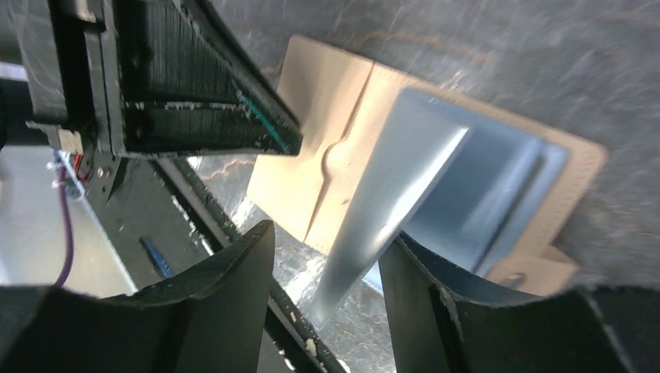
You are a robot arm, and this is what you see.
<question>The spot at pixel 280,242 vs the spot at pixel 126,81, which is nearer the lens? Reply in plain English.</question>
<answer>The spot at pixel 126,81 is nearer.</answer>
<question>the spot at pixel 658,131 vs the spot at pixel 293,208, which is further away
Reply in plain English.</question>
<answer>The spot at pixel 293,208 is deeper.</answer>
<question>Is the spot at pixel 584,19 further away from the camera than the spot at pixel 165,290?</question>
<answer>yes</answer>
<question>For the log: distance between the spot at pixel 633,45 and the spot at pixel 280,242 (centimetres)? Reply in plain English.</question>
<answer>Looks like 18.9 cm.</answer>
